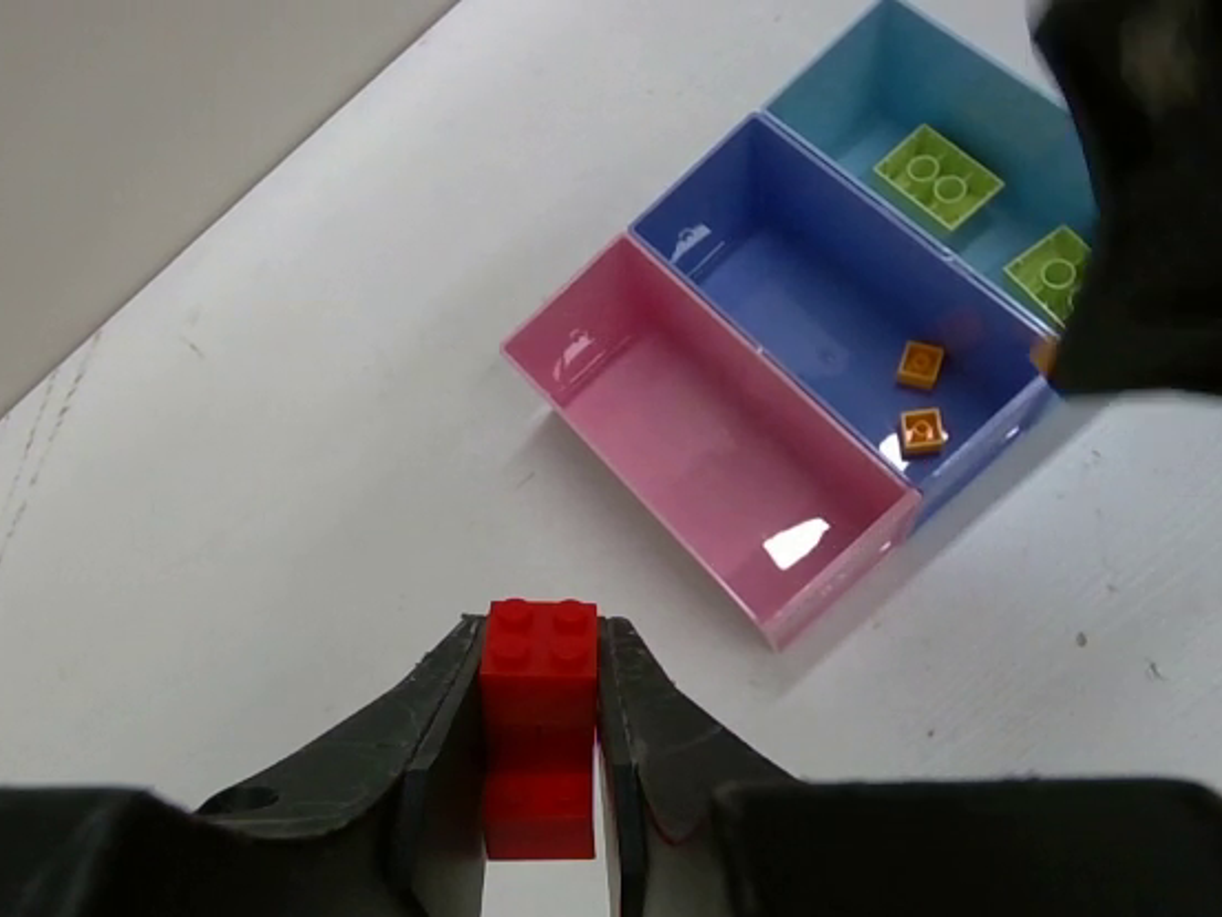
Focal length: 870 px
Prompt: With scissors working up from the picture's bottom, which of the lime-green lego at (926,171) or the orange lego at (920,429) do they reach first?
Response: the orange lego

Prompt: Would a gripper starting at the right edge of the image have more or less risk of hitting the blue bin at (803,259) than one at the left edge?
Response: more

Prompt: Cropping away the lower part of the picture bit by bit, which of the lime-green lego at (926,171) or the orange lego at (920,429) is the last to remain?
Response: the lime-green lego

